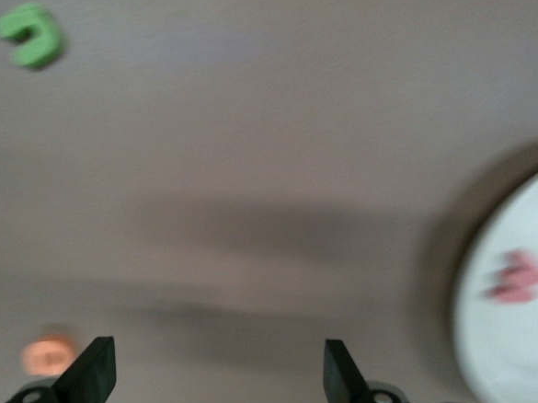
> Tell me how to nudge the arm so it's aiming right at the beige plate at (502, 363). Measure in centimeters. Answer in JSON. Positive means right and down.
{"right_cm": 18.9, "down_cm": 5.0}
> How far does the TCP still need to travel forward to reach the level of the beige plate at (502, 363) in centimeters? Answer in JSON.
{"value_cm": 7.3}
